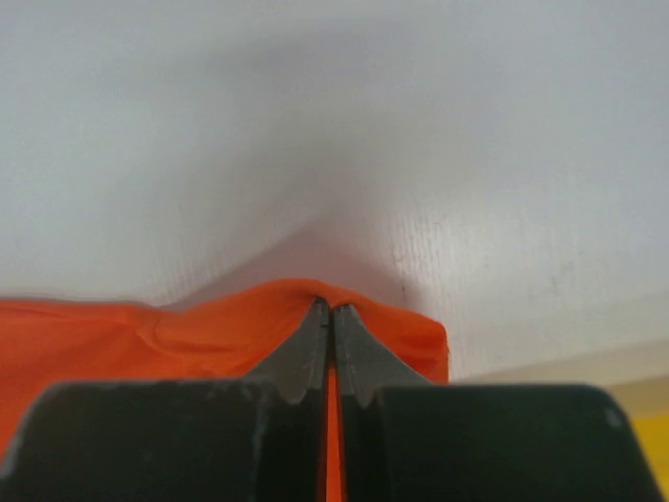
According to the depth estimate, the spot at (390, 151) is 272 mm from the camera.
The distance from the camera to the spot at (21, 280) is 288 mm.
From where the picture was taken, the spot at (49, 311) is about 271 mm away.
